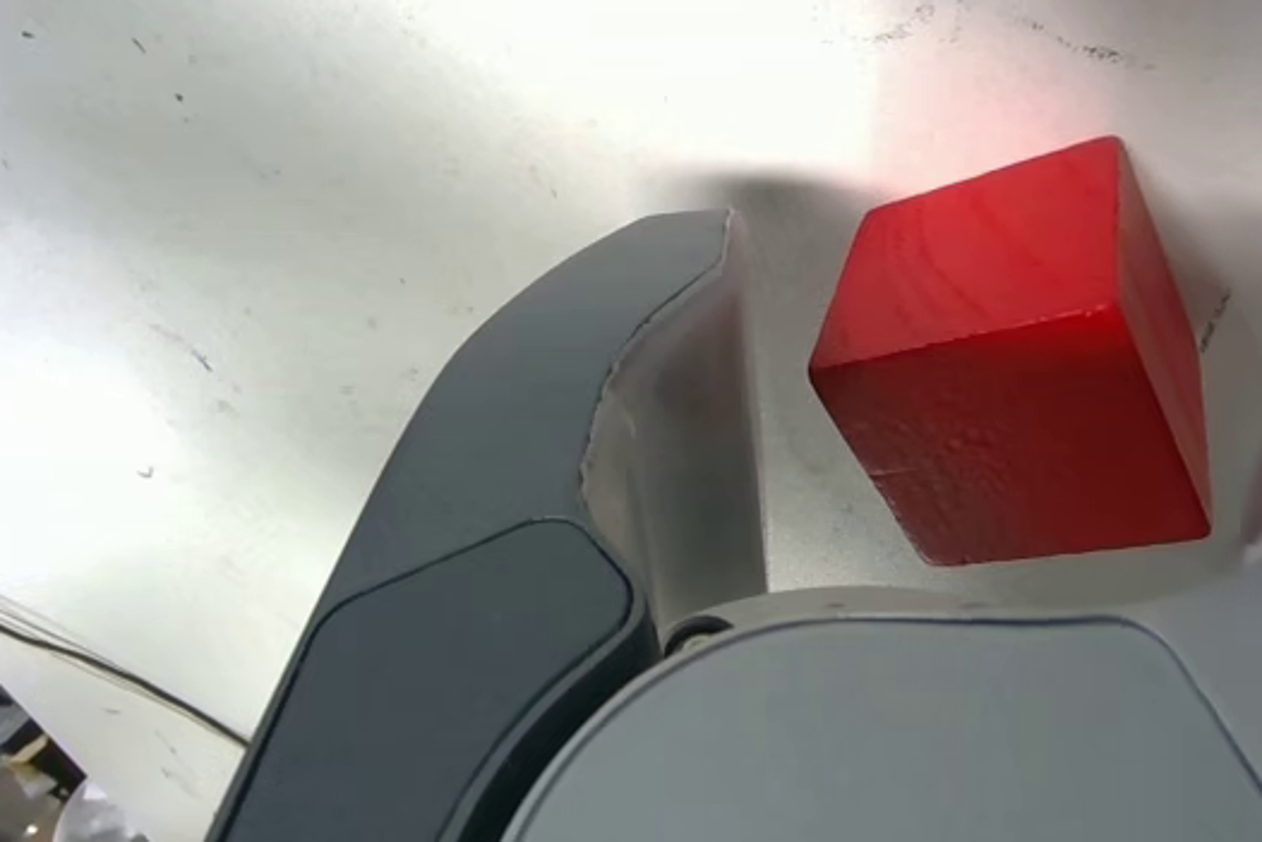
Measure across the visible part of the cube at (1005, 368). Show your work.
Physical size ≈ 5.4 cm
Endpoints: (948, 184), (1063, 553)
Size in the image = √((1063 - 948)² + (553 - 184)²) = 387 px
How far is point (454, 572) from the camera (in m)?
0.072
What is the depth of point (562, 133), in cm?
16.0
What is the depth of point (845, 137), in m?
0.144
